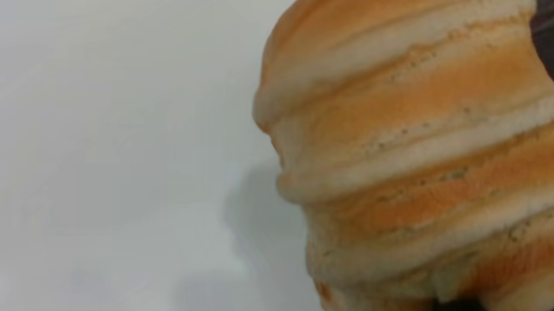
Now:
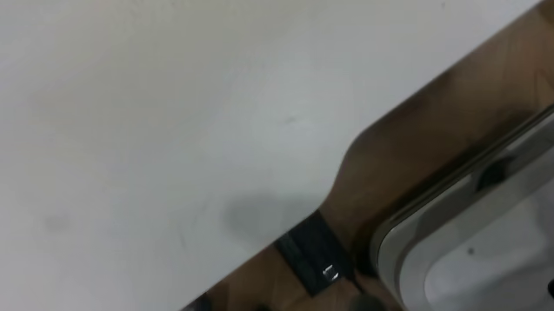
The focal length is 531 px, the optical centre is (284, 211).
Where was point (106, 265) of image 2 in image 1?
out of view
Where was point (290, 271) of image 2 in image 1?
out of view
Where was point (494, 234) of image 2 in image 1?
out of view
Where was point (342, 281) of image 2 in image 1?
out of view
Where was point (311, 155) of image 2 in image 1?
out of view
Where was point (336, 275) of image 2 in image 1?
out of view
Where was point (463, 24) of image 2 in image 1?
out of view
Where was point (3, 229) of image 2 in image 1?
out of view
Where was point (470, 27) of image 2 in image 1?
out of view
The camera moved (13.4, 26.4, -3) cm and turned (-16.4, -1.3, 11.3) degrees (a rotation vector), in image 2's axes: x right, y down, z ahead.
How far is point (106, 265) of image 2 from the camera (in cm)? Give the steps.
Match in image 1: out of view, so can't triangulate
Estimated depth ~ 37.3 cm
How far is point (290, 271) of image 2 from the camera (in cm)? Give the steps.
Match in image 1: out of view, so can't triangulate
Estimated depth ~ 123.6 cm
